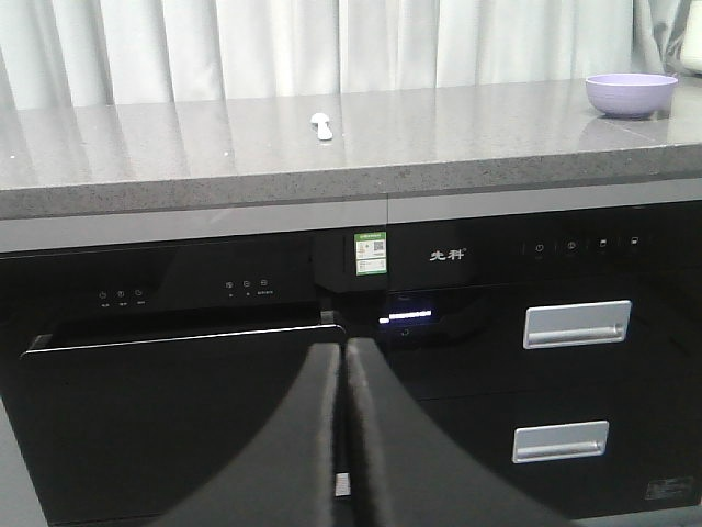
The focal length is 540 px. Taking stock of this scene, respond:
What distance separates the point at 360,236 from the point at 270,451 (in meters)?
0.691

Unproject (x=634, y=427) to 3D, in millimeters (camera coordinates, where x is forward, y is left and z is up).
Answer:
(947, -508, -322)

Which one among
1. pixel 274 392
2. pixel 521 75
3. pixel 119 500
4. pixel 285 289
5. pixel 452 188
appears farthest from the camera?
pixel 521 75

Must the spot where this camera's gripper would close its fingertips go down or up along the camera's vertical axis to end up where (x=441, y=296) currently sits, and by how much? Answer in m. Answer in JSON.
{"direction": "down", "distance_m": 0.054}

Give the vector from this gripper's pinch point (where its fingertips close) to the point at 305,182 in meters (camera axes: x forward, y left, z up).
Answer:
(0.595, 0.044, 0.106)

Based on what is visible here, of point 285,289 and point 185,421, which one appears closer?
point 285,289

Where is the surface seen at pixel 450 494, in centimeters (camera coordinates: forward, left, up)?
(6.5, -1.3, -3.0)

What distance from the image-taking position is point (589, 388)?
0.905 m

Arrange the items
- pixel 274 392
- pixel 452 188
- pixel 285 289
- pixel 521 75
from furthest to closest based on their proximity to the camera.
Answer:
pixel 521 75
pixel 274 392
pixel 285 289
pixel 452 188

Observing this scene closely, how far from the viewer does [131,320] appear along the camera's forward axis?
2.575 feet

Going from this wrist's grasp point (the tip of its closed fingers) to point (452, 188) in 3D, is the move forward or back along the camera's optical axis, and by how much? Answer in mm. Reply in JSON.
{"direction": "forward", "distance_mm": 612}

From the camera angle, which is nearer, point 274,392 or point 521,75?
point 274,392

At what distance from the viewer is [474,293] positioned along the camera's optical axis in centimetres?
81.6

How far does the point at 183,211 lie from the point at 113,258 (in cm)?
12.0

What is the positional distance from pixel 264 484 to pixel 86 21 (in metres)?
1.377

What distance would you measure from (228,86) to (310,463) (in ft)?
4.225

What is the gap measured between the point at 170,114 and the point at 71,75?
32.6 cm

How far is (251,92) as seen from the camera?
1.285 m

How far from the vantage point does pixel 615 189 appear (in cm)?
76.2

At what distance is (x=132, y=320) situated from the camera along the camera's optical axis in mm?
785

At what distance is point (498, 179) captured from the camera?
0.729 metres

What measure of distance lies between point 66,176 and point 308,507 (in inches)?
30.54

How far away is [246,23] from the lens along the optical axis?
122.6 cm

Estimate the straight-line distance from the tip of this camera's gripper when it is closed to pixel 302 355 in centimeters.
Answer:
71.1

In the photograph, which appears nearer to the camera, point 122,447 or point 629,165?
point 629,165

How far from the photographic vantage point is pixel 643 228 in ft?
2.603

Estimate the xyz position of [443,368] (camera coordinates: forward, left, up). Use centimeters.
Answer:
(86.7, -16.6, -20.3)
